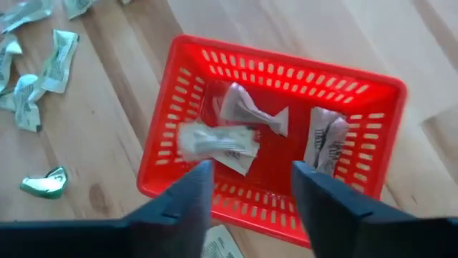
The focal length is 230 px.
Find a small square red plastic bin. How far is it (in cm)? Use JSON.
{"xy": [299, 83], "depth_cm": 17.4}
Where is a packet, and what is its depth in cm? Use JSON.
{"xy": [239, 110], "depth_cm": 19.2}
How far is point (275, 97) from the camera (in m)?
0.202
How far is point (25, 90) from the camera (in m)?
0.238
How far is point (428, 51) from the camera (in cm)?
18.7
